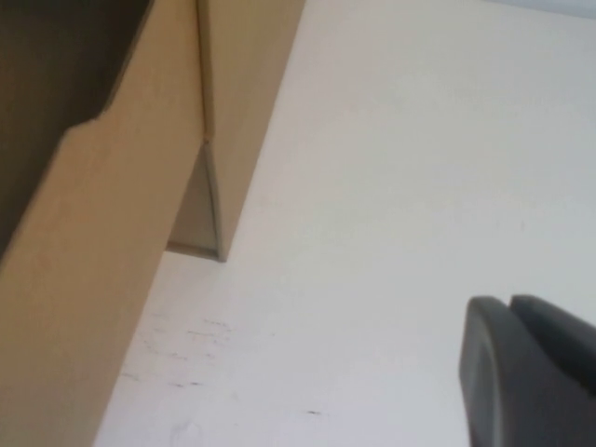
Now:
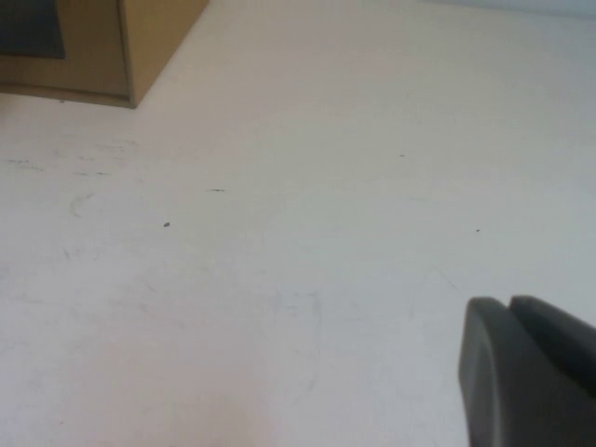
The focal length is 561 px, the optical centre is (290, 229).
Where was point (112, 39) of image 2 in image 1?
[202, 214]
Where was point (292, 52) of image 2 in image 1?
[390, 141]
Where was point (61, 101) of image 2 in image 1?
hidden
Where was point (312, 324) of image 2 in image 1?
out of view
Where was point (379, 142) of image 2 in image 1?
hidden
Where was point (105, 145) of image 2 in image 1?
[197, 332]
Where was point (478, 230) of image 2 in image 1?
out of view
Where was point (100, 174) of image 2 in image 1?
[195, 385]
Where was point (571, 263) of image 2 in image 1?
out of view
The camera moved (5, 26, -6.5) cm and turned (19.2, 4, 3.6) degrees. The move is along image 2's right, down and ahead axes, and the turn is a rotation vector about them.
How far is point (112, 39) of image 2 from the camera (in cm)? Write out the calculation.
In image 1: (202, 214)
Lens distortion: small
Corrected for the turn = (202, 214) rotated by (-19.2, -4, -3.6) degrees = (161, 416)
Shift in y = 416 − 39 = 377 px
Pixels from centre = 416 − 229 = 187 px
Depth = (focal length × move down − pixels from centre × move ahead) / shift = (561 × 26 − 187 × (-6.5)) / 377 = (14586 − (-1215.5)) / 377 = 15801.5 / 377 = 41.9 cm
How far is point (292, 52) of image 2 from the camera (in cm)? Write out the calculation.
In image 1: (390, 141)
Lens distortion: small
Corrected for the turn = (390, 141) rotated by (-19.2, -4, -3.6) degrees = (350, 326)
Shift in y = 326 − 52 = 274 px
Pixels from centre = 326 − 229 = 97 px
Depth = (focal length × move down − pixels from centre × move ahead) / shift = (561 × 26 − 97 × (-6.5)) / 274 = (14586 − (-630.5)) / 274 = 15216.5 / 274 = 55.5 cm
